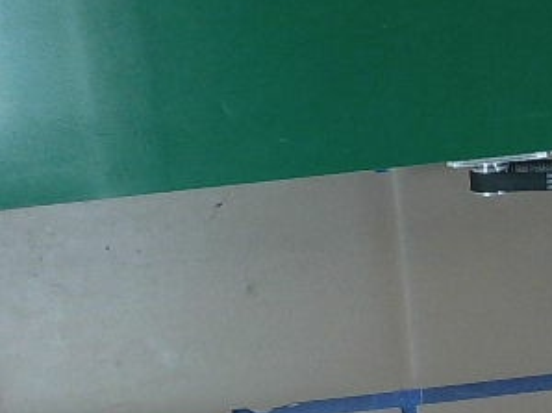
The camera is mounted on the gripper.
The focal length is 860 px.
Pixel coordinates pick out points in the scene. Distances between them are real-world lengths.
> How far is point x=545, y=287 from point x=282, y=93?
approximately 20.7 cm
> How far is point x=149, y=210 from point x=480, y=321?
approximately 20.0 cm
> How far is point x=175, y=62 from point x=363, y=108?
approximately 8.8 cm
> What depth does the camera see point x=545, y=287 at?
approximately 48.8 cm
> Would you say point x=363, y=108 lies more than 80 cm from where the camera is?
no
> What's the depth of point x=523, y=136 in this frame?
approximately 38.7 cm
